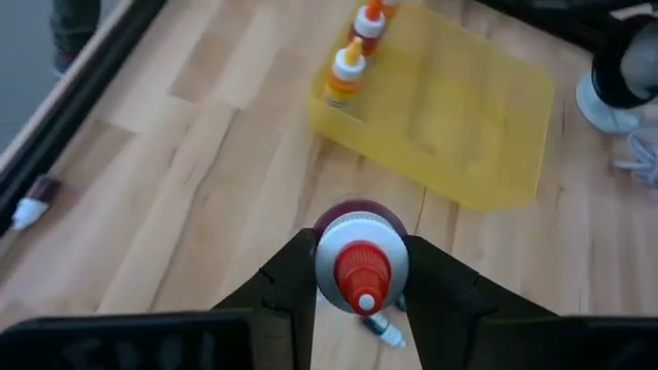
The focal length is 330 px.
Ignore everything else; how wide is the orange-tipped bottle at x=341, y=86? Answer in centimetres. 2.8 centimeters.
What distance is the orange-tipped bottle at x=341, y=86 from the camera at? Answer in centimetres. 31.1 centimeters.
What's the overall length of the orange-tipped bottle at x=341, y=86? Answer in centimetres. 6.9 centimeters.
